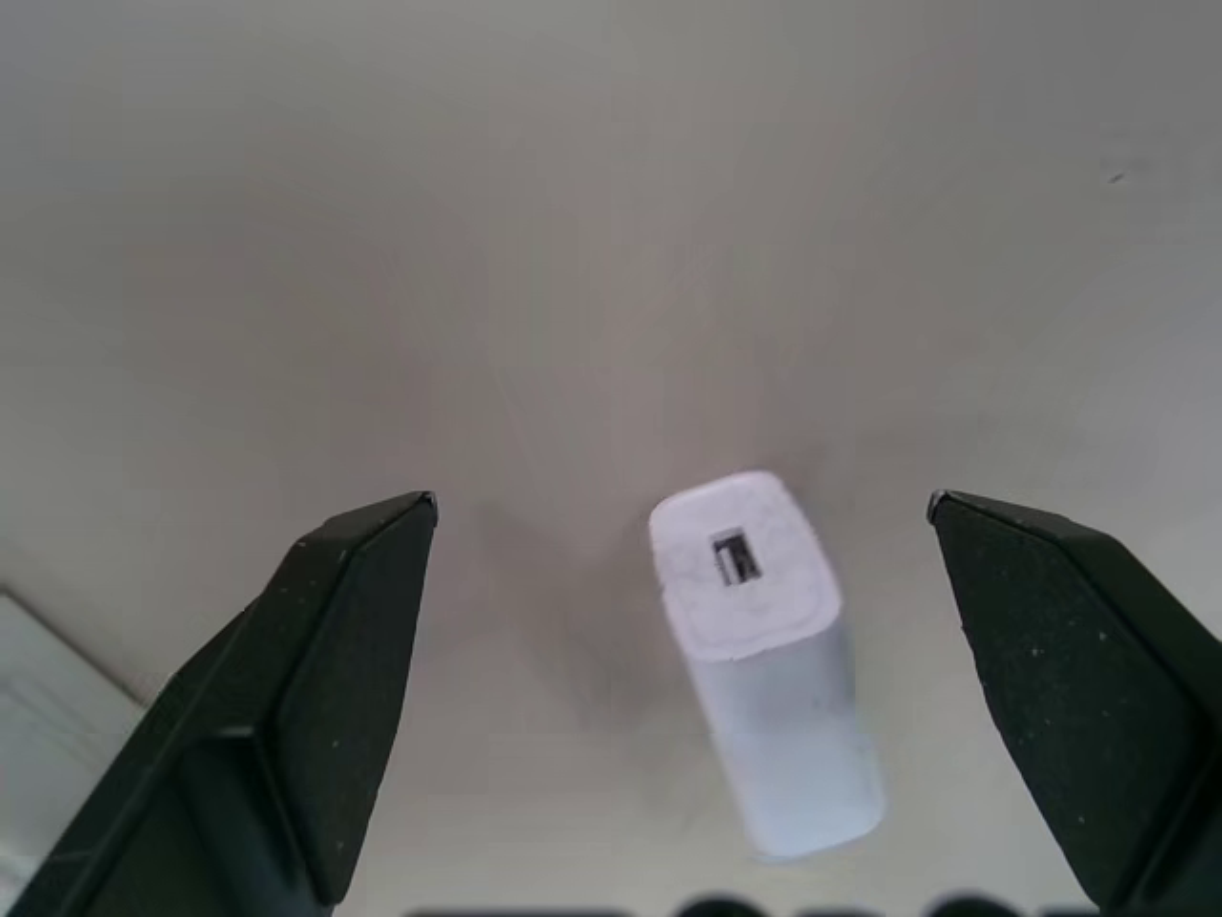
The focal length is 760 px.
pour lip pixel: Not visible
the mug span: Mug not found
